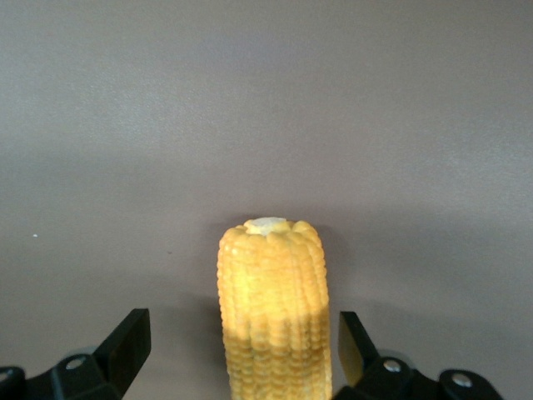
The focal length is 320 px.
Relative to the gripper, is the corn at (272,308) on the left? No.
